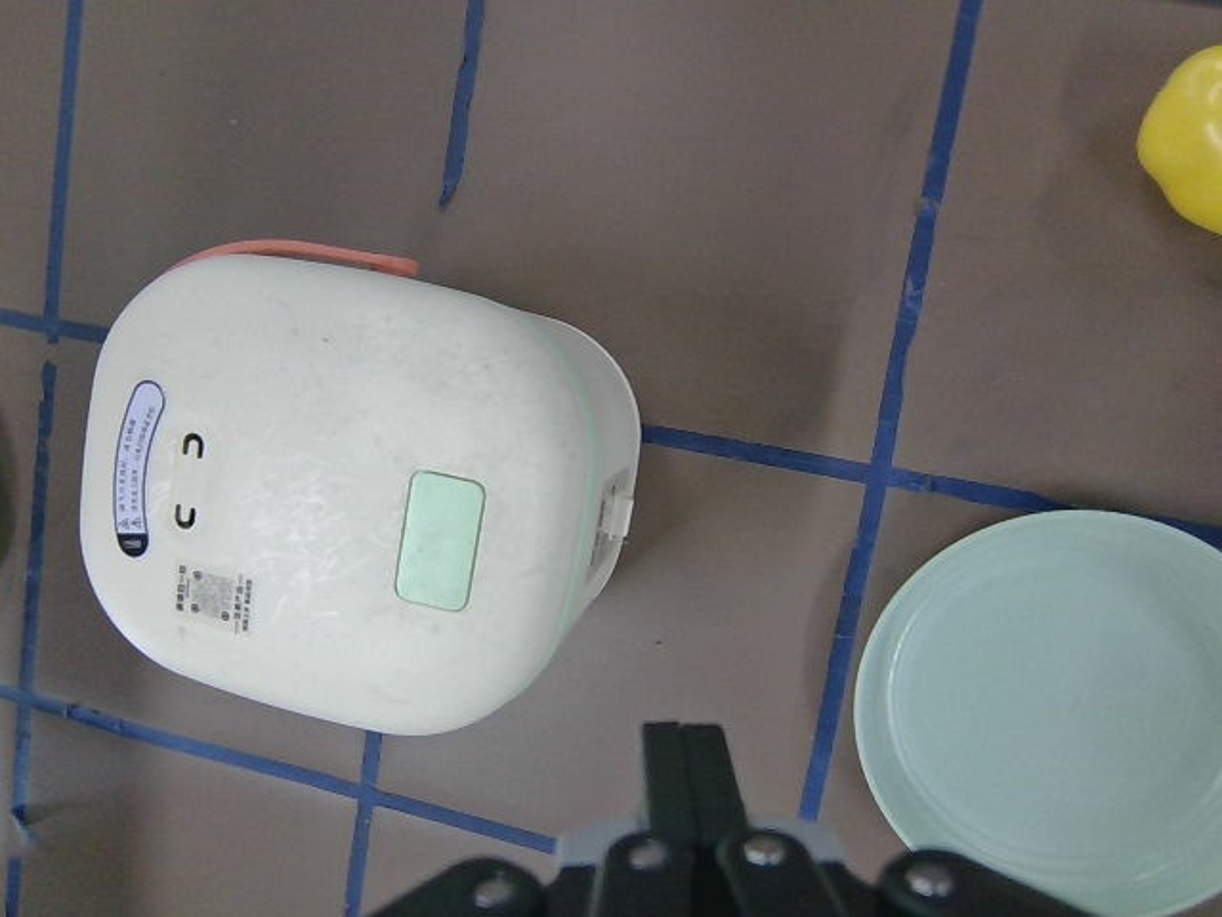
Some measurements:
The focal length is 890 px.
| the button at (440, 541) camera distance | 0.297 m |
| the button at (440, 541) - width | 0.026 m |
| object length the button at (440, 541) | 0.045 m |
